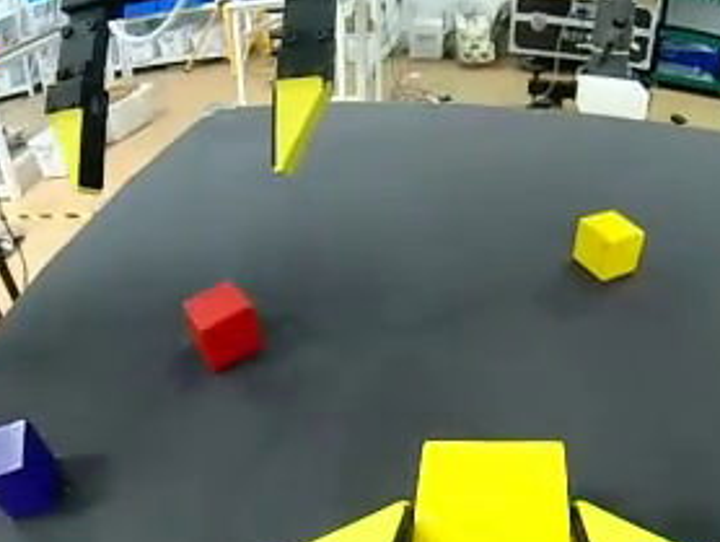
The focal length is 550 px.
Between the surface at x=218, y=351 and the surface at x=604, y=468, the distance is 7.7 in.
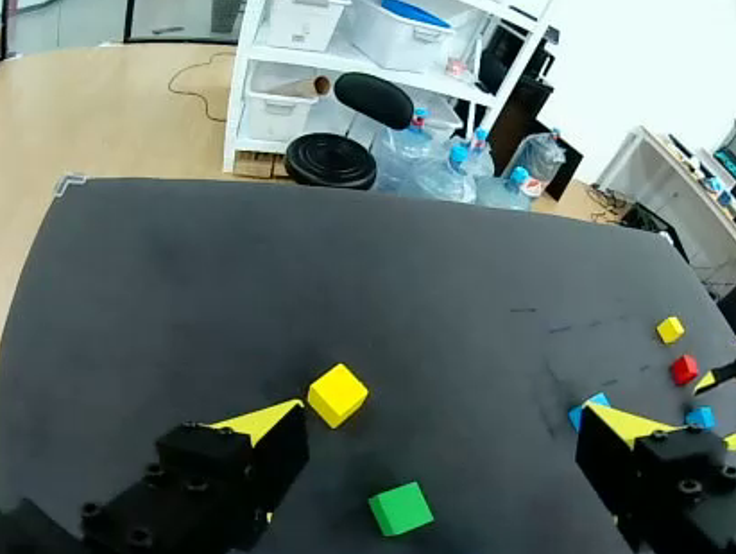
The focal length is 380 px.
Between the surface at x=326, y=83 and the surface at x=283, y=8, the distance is 14.1 in.
